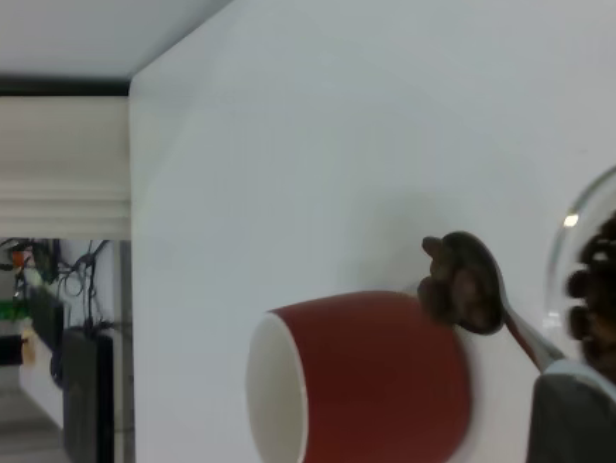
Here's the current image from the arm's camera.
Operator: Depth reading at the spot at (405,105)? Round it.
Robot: roughly 0.46 metres
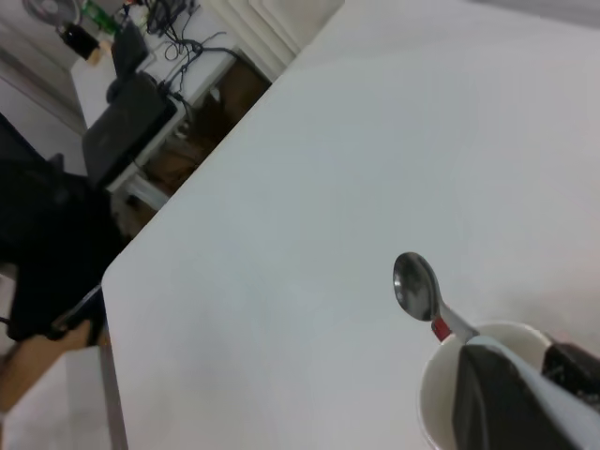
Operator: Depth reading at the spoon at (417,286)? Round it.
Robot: roughly 0.21 metres
